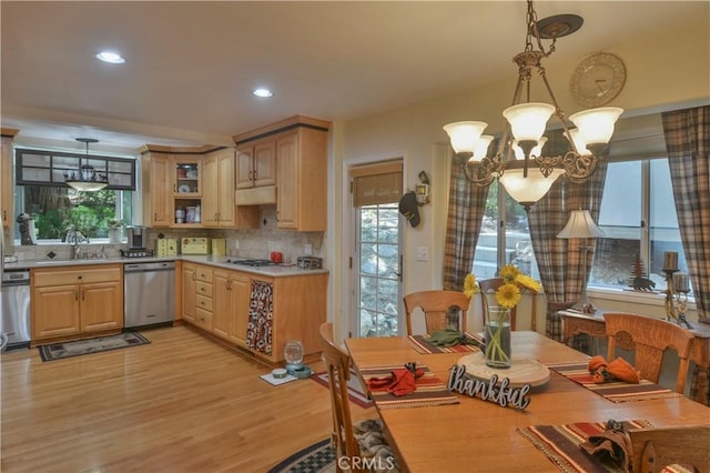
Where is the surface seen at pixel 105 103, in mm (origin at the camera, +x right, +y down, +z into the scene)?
(-2140, -1139, 3607)

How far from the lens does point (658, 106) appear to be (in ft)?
7.48

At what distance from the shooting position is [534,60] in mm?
1709

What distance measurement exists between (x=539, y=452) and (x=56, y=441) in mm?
2876

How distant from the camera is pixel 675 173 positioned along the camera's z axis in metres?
2.72

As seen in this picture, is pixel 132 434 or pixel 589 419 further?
pixel 132 434

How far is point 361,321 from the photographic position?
4191 millimetres

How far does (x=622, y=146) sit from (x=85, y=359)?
17.0 ft

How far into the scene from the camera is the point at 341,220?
13.8 feet

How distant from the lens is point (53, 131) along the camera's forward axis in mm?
4742

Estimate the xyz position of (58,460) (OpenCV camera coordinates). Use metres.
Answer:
(-1.71, 1.29, 2.42)

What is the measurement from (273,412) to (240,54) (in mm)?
2434

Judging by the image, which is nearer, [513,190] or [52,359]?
[513,190]

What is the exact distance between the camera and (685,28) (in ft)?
7.07

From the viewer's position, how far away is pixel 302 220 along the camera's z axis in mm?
4145

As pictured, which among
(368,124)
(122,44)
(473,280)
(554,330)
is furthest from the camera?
(368,124)

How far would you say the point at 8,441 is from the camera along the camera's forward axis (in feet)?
8.59

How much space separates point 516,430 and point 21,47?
126 inches

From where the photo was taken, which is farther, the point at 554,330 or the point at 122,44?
the point at 554,330

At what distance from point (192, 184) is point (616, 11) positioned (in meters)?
5.29

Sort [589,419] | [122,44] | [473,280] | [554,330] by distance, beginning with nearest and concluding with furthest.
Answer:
[589,419] < [473,280] < [122,44] < [554,330]

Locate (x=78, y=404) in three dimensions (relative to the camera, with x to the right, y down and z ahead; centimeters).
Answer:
(-207, 126, 314)

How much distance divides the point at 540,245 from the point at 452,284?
74cm
